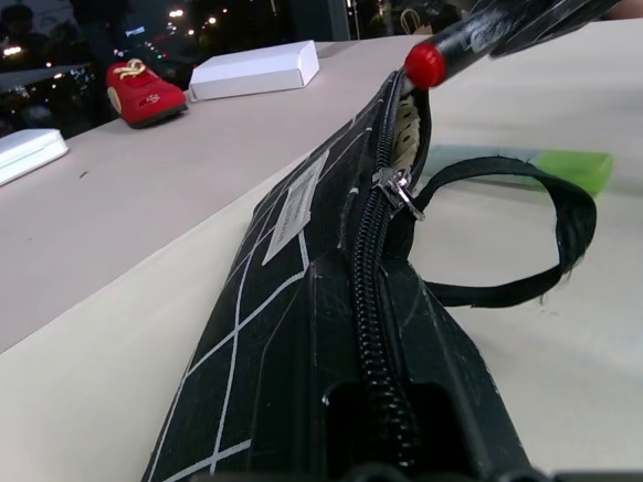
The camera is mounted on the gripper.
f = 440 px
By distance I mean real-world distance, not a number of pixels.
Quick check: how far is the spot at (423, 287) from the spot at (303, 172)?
12.1 cm
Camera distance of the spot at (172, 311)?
21.7 cm
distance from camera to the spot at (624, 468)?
12.0 cm
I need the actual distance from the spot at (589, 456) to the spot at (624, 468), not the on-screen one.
0.8 cm
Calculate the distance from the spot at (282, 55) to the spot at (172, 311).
44.5 cm
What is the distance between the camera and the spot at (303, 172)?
18.8 cm
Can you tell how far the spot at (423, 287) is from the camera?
7.6 cm
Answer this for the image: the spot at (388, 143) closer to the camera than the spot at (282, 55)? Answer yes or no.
yes
